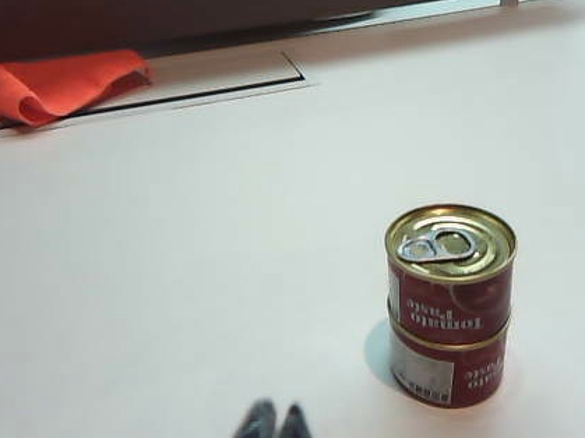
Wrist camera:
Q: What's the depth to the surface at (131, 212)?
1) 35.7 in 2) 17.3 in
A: 2)
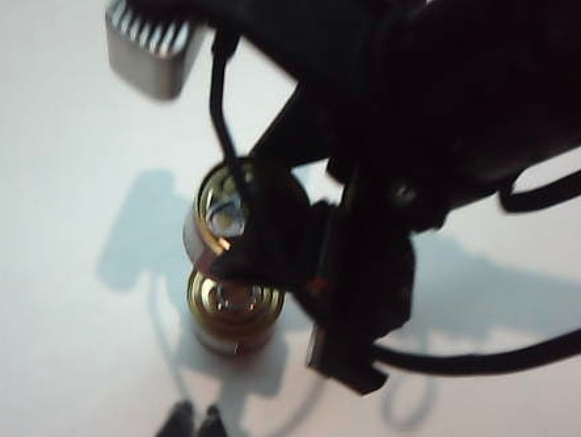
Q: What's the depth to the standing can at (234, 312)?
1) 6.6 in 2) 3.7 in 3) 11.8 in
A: 3)
